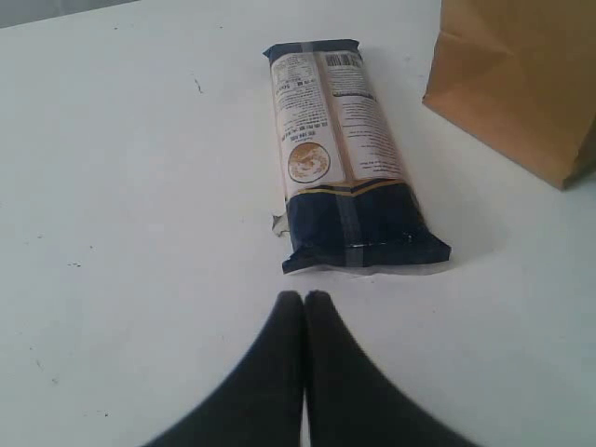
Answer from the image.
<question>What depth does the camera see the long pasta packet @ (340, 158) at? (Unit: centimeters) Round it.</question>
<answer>About 32 centimeters.</answer>
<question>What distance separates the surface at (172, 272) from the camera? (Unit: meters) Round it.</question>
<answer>About 0.30 meters.</answer>
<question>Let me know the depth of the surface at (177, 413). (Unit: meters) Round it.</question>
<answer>About 0.23 meters.</answer>
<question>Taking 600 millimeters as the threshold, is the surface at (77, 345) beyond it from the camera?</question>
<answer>No.</answer>
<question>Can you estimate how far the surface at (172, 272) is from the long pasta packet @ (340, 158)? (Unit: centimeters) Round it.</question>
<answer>About 14 centimeters.</answer>
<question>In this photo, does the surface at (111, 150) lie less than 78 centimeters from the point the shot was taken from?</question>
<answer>Yes.</answer>
